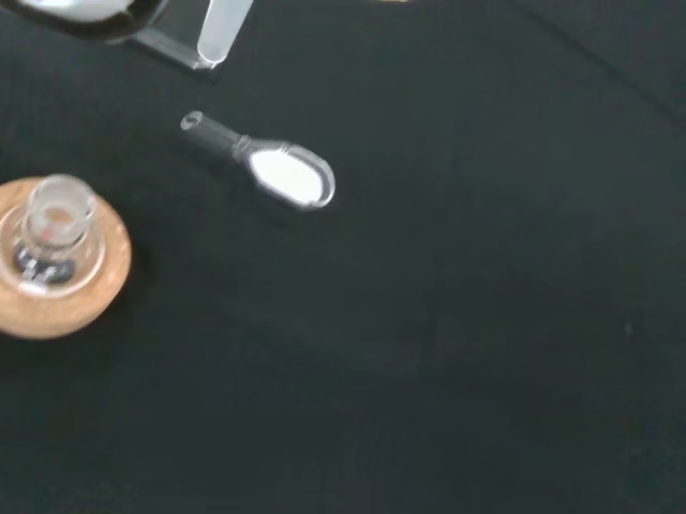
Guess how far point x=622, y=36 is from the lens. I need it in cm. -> ~71.5 centimeters
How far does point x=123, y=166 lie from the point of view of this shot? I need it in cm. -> ~39.1 centimeters
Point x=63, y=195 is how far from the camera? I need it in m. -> ~0.281 meters
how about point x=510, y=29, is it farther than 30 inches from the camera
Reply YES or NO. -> NO
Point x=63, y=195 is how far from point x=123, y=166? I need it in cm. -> ~11.4 centimeters
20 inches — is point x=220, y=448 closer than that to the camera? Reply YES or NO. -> YES
